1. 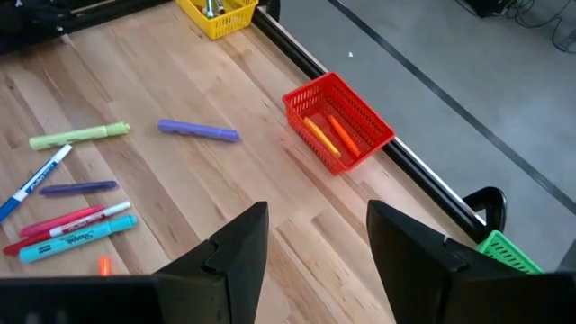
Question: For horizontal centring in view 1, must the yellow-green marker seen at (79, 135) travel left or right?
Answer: Right.

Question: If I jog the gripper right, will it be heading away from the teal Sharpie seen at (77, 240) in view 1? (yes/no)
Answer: Yes.

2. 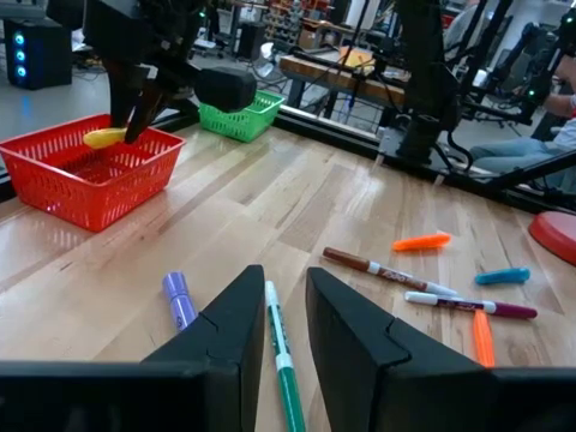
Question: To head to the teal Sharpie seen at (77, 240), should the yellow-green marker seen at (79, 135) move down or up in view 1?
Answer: Down.

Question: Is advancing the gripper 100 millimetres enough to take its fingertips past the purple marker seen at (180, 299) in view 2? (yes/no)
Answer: No.

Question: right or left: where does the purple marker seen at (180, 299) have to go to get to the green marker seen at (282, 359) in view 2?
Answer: Right.

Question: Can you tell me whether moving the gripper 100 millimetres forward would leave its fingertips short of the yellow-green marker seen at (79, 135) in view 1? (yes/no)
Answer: Yes.

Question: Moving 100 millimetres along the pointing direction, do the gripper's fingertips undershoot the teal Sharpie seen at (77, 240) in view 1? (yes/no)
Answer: Yes.

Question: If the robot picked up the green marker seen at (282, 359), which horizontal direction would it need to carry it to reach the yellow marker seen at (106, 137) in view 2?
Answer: Left.

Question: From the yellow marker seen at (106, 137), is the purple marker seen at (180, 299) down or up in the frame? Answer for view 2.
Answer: Down.

